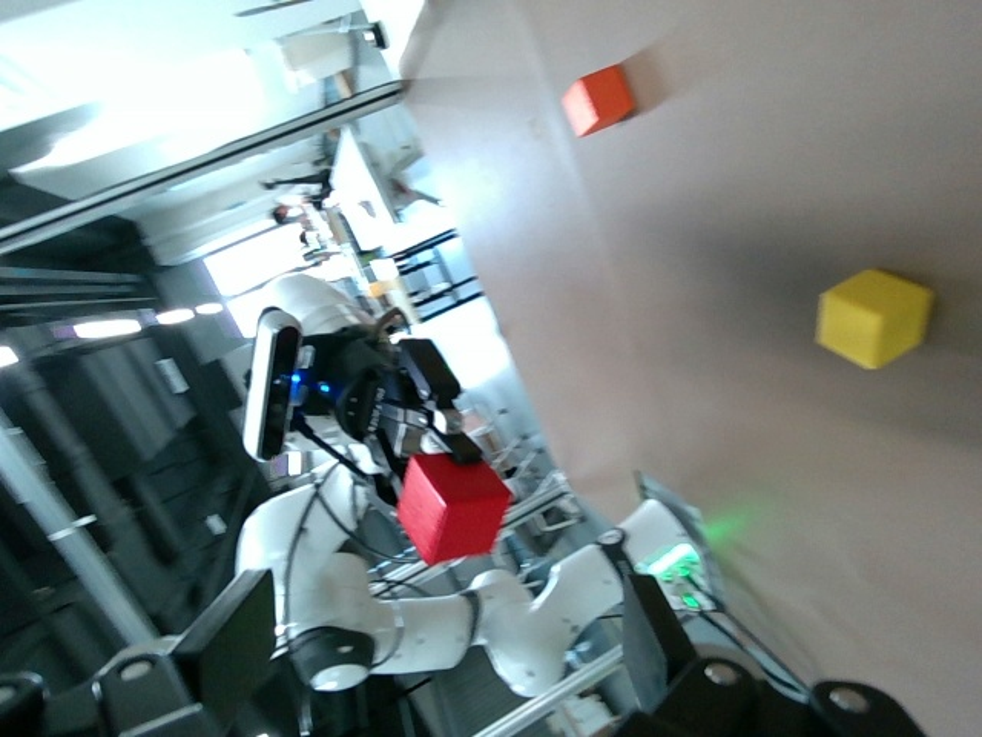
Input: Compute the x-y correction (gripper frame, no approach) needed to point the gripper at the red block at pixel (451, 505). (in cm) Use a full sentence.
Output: The alignment correction needed for the red block at pixel (451, 505) in the end effector's frame is 1.5 cm to the left and 5.5 cm down.
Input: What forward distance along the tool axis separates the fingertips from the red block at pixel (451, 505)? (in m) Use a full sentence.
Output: Depth-wise, along the approach, the red block at pixel (451, 505) lies in front of the fingers by 0.223 m.
